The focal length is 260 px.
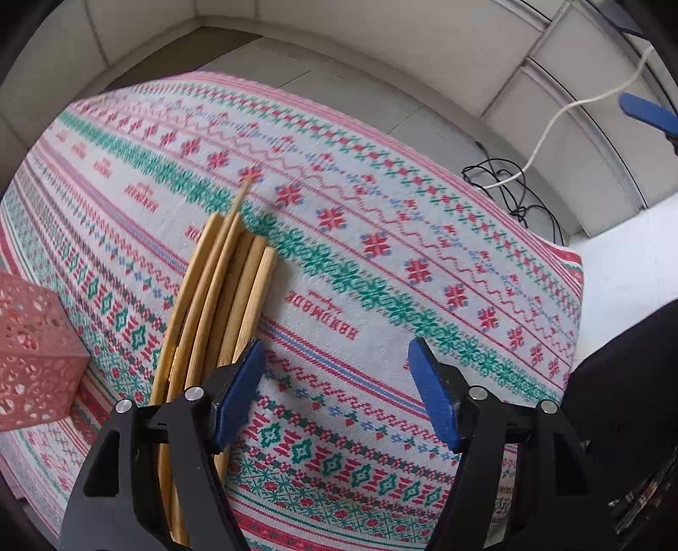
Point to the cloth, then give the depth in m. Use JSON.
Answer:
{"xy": [382, 237], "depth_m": 0.146}

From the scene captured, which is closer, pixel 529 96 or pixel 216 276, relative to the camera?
pixel 216 276

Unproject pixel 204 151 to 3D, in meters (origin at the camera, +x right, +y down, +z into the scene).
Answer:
(-0.091, -0.085, 0.145)

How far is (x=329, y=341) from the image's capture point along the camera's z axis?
12.8cm

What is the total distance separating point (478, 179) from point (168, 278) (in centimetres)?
61.3

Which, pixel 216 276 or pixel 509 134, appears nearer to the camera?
pixel 216 276

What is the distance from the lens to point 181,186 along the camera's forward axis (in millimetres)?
137

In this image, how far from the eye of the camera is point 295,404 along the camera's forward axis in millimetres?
118

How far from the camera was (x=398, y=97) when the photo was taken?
551mm

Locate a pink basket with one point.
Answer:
[36, 352]

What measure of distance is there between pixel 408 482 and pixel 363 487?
0.027 m

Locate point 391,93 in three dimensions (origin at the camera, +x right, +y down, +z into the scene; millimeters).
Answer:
(136, -480, 552)

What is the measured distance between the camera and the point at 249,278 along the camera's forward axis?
12.7 centimetres

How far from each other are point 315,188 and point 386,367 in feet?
0.355

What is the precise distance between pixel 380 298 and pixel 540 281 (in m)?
0.133

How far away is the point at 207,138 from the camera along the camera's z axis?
148mm

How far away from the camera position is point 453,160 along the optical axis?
20.31 inches

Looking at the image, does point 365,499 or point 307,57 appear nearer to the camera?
point 365,499

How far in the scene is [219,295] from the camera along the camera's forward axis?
0.405 ft
